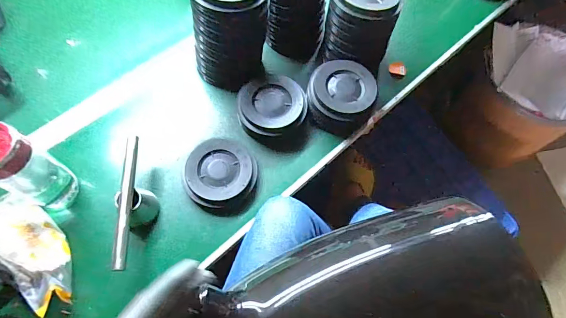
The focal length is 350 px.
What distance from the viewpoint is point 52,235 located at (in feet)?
1.72

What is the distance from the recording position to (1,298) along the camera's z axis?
1.644 ft

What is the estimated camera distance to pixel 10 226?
1.646 ft

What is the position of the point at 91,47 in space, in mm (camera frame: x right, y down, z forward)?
(-408, -238, 746)

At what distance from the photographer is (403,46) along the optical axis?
0.93 metres

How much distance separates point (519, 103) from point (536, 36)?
0.35m

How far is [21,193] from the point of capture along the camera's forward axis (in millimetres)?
517

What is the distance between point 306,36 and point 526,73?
105.3 centimetres

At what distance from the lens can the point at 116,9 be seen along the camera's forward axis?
2.538ft

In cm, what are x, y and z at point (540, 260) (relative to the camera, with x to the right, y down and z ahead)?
(100.6, 39.8, 137.3)

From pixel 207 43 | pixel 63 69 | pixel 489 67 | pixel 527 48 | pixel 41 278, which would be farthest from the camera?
pixel 527 48

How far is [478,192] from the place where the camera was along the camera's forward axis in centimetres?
107.7

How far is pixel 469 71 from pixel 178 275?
111.3cm

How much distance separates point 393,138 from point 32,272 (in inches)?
35.55

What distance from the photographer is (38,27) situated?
2.264 feet

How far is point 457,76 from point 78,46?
103.8 cm

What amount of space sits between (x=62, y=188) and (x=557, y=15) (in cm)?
171.2

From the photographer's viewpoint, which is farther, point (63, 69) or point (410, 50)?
point (410, 50)

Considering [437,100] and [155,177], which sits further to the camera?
[437,100]

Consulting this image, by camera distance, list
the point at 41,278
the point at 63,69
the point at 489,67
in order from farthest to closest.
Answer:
the point at 489,67
the point at 63,69
the point at 41,278

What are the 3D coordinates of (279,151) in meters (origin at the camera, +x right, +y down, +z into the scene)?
(-0.006, -0.013, 0.623)

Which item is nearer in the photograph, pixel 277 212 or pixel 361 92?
pixel 277 212

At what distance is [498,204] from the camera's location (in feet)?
3.54
